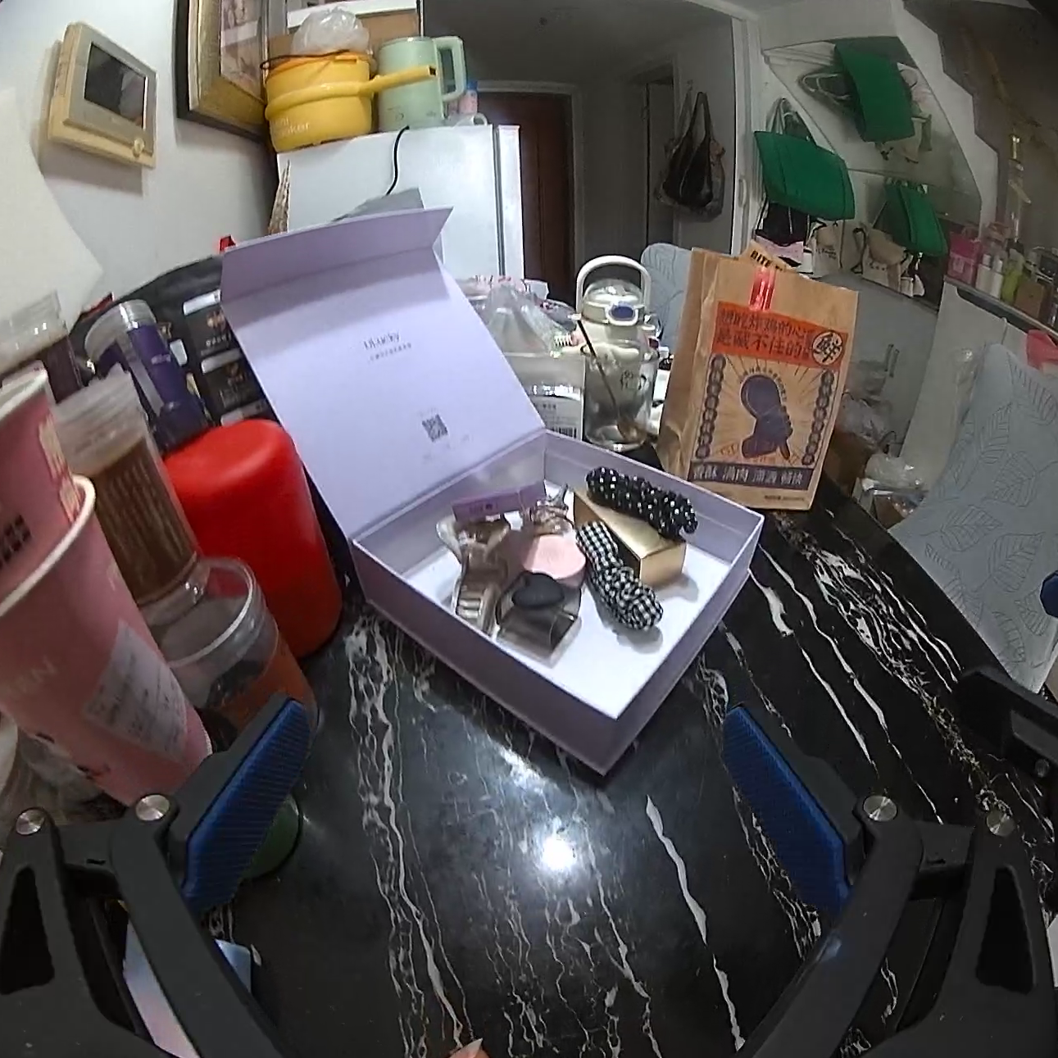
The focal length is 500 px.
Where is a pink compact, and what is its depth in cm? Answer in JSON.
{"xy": [552, 556], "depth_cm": 37.8}
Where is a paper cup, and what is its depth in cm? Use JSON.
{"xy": [124, 697], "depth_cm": 13.2}
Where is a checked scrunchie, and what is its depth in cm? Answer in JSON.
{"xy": [616, 586], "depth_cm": 33.9}
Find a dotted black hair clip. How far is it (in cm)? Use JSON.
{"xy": [666, 512], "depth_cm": 35.9}
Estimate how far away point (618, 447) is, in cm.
55.0
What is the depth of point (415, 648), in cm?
34.8
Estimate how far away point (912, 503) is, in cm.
130.6
